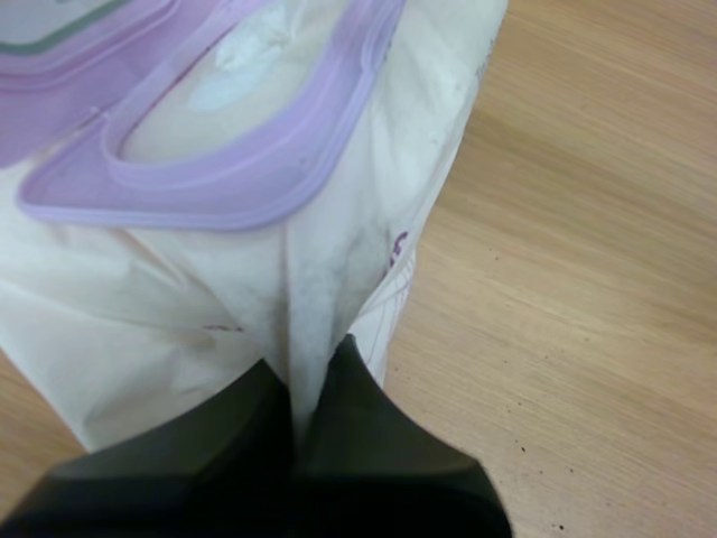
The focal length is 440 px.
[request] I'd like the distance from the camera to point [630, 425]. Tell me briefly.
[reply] 15.8 cm or so.
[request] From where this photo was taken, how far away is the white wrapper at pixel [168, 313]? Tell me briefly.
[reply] The camera is 14.3 cm from the white wrapper at pixel [168, 313].
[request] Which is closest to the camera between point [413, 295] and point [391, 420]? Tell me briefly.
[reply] That's point [391, 420].
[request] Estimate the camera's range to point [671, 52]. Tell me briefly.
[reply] Roughly 27.0 cm.
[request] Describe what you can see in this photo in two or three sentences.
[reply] A white, wrinkled plastic pack with a lilac plastic lid and opening, which looks like a pack of wipes, is on or just above a light wood-grain surface. Dark gripper fingers at the bottom of the view are pinching the end of the pack. A few small dark specks are scattered on the surface to the right.
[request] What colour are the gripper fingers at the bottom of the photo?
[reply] They are black.
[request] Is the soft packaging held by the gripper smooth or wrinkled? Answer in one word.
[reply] Wrinkled
